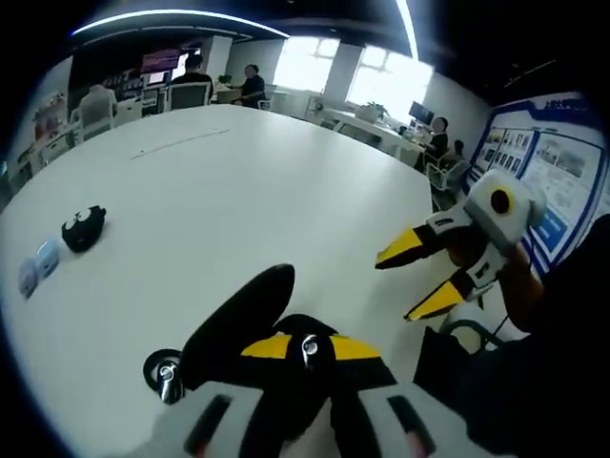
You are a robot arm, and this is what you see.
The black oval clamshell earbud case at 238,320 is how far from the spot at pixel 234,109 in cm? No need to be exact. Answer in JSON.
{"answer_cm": 102}

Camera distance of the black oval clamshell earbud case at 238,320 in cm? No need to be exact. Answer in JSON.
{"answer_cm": 9}

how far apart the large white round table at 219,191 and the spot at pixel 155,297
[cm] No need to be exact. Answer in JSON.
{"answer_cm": 17}

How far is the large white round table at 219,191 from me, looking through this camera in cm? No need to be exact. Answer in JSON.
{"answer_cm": 25}

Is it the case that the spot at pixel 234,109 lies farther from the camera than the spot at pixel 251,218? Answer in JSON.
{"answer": true}

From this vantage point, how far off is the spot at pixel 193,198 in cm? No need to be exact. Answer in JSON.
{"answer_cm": 23}

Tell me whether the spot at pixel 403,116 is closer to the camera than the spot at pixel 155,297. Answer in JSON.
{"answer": false}

